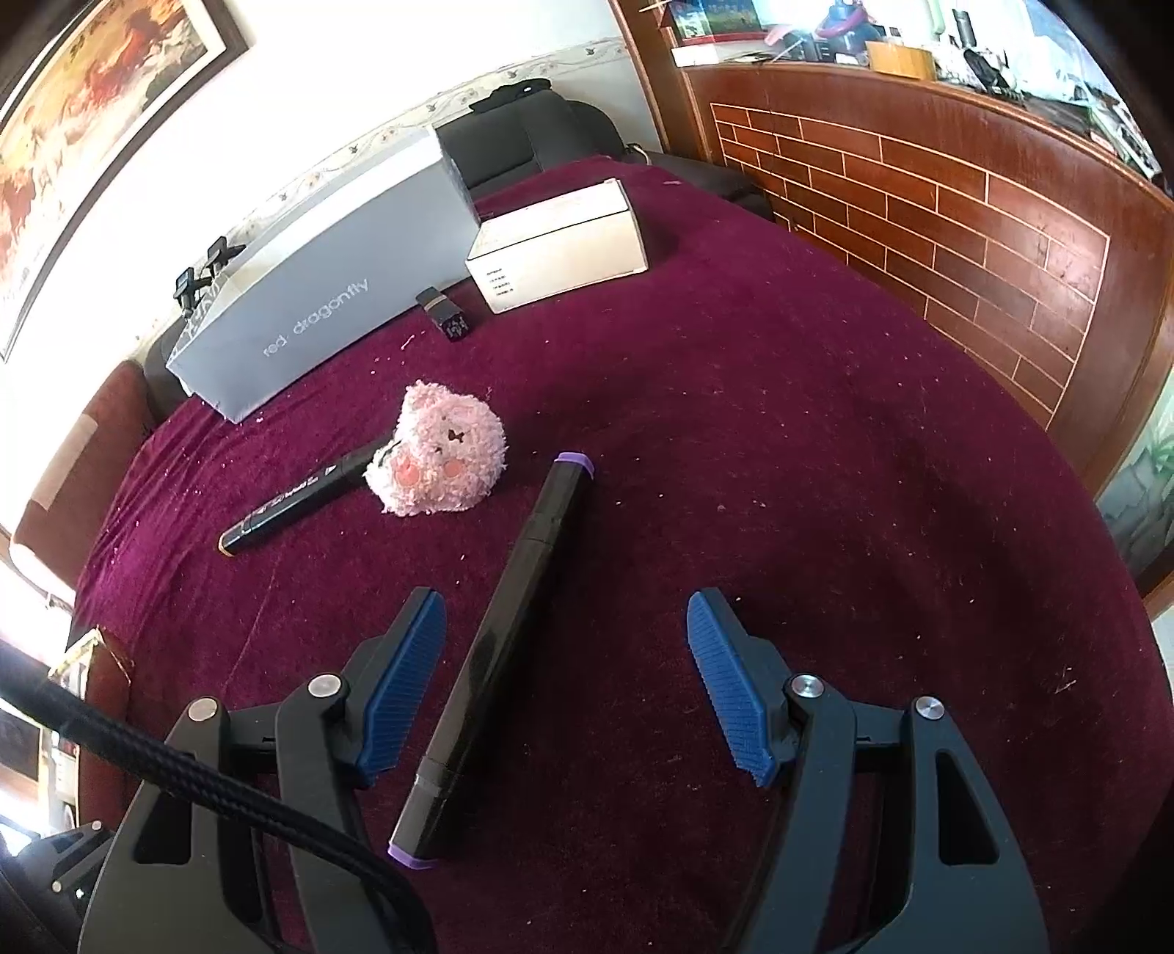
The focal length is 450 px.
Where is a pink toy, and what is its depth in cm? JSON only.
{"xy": [441, 459], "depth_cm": 16.0}
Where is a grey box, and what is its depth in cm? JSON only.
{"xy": [322, 279], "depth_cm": 26.9}
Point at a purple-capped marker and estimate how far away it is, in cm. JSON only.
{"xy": [499, 654], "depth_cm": 12.2}
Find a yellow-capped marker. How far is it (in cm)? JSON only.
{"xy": [294, 504], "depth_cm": 20.7}
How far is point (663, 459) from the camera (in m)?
0.158
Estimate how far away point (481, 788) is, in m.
0.108
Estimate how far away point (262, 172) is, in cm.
99.4
